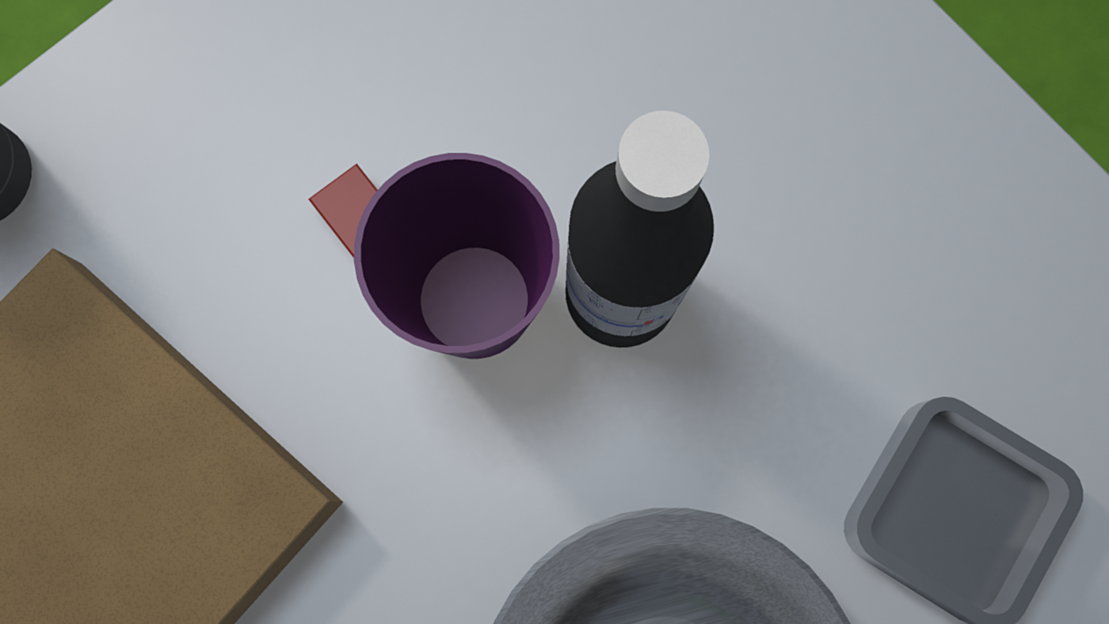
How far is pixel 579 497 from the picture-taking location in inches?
22.59

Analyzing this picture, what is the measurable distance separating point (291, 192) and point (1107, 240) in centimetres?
44.3

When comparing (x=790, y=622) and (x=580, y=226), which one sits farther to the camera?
(x=790, y=622)

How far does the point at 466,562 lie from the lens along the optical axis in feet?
1.863

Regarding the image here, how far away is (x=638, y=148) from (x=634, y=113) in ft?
0.826

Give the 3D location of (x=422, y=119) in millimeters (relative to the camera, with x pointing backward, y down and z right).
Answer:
(-611, -106, -73)

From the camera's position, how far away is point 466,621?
56.2 centimetres

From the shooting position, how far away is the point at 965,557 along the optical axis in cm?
56.6

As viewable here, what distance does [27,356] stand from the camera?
54.9 centimetres

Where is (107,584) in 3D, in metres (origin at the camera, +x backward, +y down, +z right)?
(-0.529, 0.130, -0.213)

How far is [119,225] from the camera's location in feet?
1.967

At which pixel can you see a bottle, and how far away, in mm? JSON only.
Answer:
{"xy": [639, 232], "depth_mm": 409}

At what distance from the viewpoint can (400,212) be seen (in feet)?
1.682

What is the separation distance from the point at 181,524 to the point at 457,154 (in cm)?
22.5

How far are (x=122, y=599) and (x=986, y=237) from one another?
0.479m

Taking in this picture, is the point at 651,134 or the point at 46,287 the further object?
the point at 46,287

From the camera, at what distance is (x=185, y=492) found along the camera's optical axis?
53.7 cm
